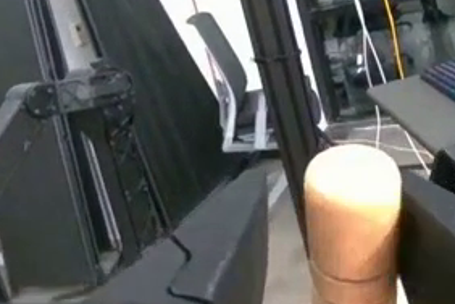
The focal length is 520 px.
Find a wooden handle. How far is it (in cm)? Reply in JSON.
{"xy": [350, 196], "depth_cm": 9.1}
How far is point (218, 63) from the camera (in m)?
2.83
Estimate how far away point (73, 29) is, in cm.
265.0
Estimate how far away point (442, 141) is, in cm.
101.8
